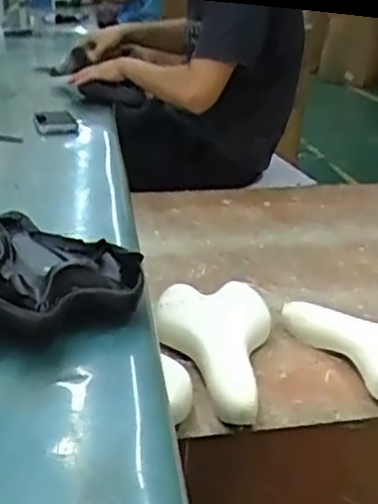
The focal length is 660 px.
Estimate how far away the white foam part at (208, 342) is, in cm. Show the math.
Opposite edges: (234, 280), (233, 425)
Actual size ~ 18.6 cm
Size in the image = sqrt((234 - 233)**2 + (425 - 280)**2) = 145 px
Distance = focal length * actual size / size in the image = 660 * 18.6 / 145 = 84.7 cm
